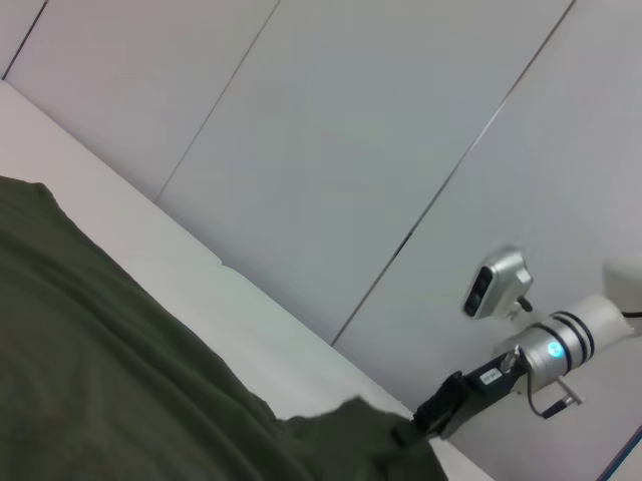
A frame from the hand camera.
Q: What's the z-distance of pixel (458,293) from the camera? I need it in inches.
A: 34.3
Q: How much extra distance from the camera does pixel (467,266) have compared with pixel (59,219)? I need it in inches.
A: 7.8
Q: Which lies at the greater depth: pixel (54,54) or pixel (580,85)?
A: pixel (54,54)
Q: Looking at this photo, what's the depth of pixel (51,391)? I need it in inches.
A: 15.7
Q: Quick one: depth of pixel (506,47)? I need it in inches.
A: 34.1
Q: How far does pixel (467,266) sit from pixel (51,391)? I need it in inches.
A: 24.1
